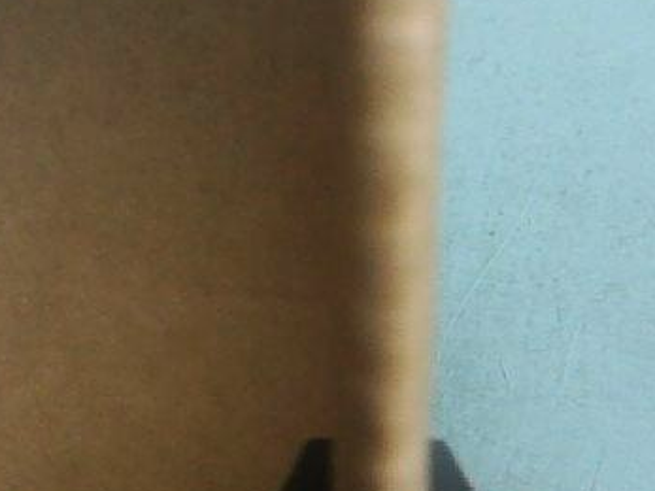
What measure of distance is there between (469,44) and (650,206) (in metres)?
0.100

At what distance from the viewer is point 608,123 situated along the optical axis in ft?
1.249

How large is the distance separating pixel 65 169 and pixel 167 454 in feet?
0.201

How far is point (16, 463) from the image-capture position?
0.199 meters

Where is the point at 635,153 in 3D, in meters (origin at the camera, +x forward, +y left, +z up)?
(0.377, -0.126, 0.037)

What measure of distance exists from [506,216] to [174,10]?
0.225 metres

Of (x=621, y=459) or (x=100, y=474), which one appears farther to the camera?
(x=621, y=459)

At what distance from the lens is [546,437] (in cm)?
35.0

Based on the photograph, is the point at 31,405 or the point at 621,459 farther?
the point at 621,459

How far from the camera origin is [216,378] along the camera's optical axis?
0.618 feet

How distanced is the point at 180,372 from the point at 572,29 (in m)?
0.268

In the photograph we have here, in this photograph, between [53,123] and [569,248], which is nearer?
[53,123]

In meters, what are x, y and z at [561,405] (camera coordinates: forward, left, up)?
(0.353, -0.090, -0.061)

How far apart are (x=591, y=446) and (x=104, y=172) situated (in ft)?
0.780

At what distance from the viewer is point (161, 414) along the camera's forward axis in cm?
19.2

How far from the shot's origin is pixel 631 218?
0.371 m

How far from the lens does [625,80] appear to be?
0.385 metres

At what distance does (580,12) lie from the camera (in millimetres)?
393

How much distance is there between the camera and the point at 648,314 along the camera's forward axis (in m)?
0.361

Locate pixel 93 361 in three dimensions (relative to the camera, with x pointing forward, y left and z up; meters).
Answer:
(0.191, 0.047, -0.024)

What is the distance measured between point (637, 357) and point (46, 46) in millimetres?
262
